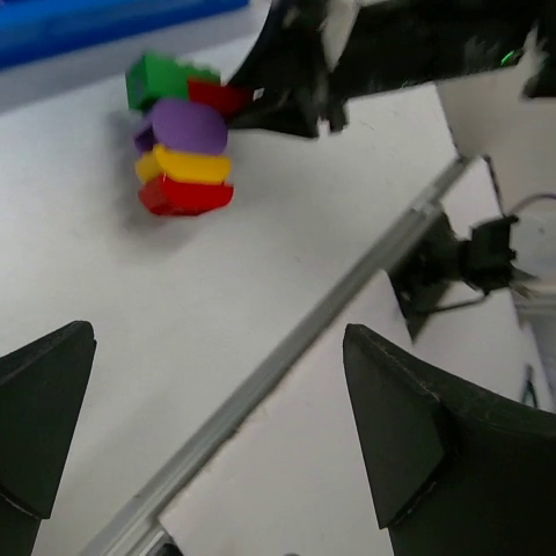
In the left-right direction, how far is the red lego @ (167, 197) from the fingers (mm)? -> Estimate: 38 mm to the left.
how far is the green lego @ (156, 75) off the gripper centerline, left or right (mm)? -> 47 mm to the left, more or less.
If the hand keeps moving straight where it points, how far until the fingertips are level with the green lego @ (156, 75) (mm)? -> About 216 mm along the axis.
